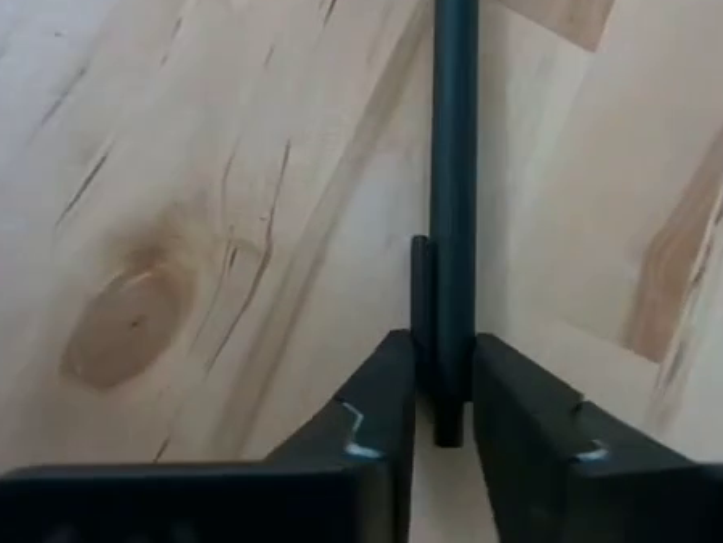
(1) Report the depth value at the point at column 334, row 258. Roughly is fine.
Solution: roughly 3 inches
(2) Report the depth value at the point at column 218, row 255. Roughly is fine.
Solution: roughly 3 inches
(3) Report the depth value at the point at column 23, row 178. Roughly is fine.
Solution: roughly 3 inches
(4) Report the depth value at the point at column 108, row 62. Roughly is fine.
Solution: roughly 3 inches
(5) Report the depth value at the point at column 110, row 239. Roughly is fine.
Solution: roughly 3 inches
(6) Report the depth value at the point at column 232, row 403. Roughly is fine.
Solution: roughly 3 inches
